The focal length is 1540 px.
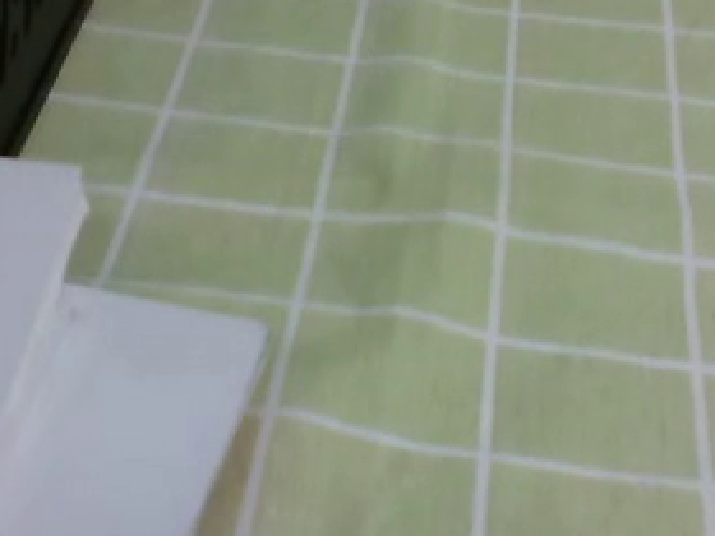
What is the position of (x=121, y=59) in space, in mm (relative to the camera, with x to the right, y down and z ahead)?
(-67, -59, 437)

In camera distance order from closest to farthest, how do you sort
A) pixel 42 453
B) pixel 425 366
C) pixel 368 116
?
pixel 42 453 < pixel 425 366 < pixel 368 116

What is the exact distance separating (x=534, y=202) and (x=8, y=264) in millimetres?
144

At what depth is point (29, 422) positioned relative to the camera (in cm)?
29.2

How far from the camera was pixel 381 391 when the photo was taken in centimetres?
33.7

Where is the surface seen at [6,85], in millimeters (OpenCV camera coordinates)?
(-86, -45, 376)

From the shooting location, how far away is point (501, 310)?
36.3cm

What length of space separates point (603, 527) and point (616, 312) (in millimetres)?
68

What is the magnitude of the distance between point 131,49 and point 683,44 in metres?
0.163

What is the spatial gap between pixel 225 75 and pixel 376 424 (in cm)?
14.4

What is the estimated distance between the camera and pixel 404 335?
35.2 cm

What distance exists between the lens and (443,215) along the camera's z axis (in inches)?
15.33

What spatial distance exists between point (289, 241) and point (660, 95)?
0.130 m

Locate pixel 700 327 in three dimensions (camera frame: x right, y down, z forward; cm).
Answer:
(8.0, 1.4, 36.6)

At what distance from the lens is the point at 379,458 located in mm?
322

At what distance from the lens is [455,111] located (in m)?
0.429

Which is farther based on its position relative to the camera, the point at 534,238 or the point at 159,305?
the point at 534,238

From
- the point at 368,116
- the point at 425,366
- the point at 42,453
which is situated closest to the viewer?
the point at 42,453

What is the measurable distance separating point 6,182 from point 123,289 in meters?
0.042

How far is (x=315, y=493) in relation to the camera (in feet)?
1.024

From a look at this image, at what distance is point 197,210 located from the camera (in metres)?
0.384

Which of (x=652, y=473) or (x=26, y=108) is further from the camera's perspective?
(x=26, y=108)

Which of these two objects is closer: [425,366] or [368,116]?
[425,366]
